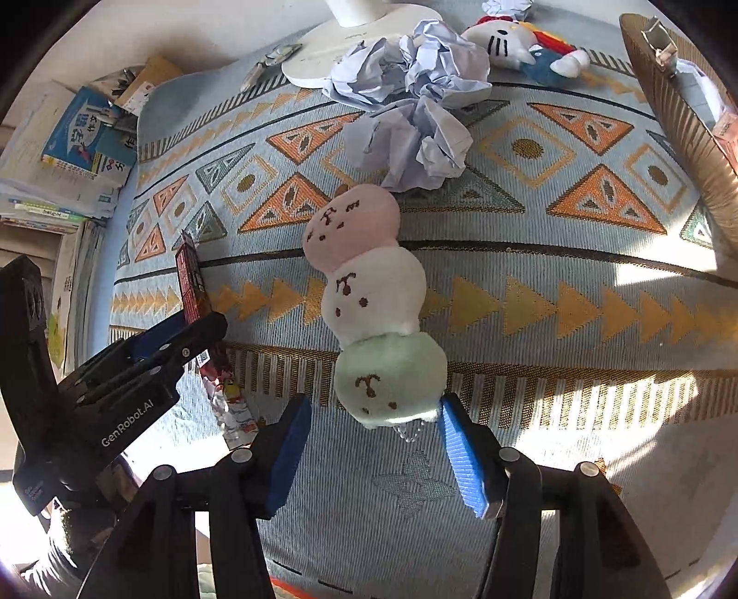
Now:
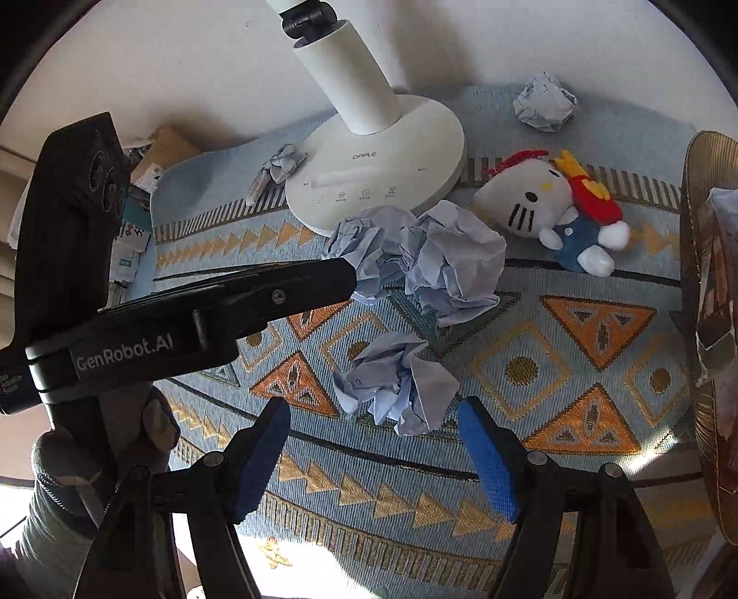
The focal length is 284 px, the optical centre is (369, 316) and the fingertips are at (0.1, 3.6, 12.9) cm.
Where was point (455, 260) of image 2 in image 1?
[449, 46]
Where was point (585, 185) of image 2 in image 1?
[545, 34]
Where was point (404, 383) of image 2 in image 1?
[420, 122]
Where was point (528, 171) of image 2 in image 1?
[498, 25]
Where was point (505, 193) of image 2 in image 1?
[481, 32]
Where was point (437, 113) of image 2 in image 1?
[418, 10]
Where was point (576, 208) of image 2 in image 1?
[541, 44]
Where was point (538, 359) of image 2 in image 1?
[540, 141]
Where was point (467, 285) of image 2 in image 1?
[462, 68]
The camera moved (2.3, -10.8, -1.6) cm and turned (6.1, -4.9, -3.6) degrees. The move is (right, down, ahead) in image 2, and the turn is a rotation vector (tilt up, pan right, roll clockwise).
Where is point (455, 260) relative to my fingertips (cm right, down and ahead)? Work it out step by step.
In image 1: (449, 46)
Lens distortion: too large to triangulate
Estimated depth ≈ 14.0 cm
Right of the camera ≈ 4.4 cm
Down from the camera ≈ -2.9 cm
Offset = (right, down, depth) − fingertips = (4.4, -2.9, 14.0) − (0.1, 3.6, 12.9) = (4.3, -6.5, 1.1) cm
Between the fingers? no
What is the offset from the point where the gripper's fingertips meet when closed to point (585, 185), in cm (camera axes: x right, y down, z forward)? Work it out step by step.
In image 1: (545, 34)
Lens distortion: too large to triangulate
Estimated depth ≈ 12.5 cm
Right of the camera ≈ 13.5 cm
Down from the camera ≈ -8.3 cm
Offset = (right, down, depth) − fingertips = (13.5, -8.3, 12.5) − (0.1, 3.6, 12.9) = (13.4, -11.9, -0.4) cm
Between the fingers? no
